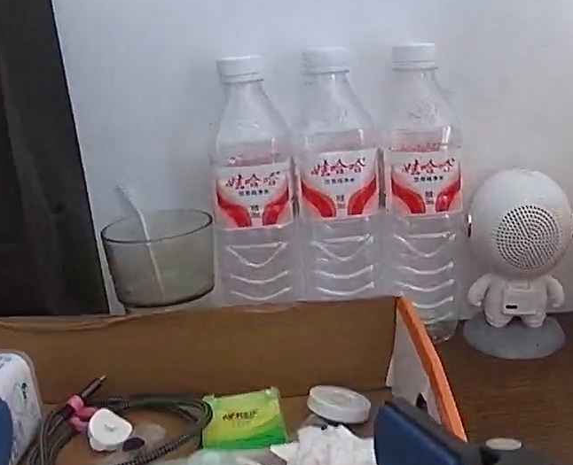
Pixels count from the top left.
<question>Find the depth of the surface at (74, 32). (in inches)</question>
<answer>approximately 20 inches</answer>
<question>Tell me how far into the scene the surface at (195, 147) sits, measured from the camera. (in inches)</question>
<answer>approximately 21 inches</answer>
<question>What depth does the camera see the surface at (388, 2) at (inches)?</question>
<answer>approximately 19 inches</answer>
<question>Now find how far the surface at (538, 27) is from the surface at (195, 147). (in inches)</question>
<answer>approximately 12 inches</answer>
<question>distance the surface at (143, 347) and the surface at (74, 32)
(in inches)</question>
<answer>approximately 10 inches</answer>
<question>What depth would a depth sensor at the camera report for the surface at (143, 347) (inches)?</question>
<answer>approximately 17 inches</answer>
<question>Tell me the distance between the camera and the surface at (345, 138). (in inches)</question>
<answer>approximately 18 inches</answer>
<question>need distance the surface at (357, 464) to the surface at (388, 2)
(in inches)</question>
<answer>approximately 13 inches</answer>
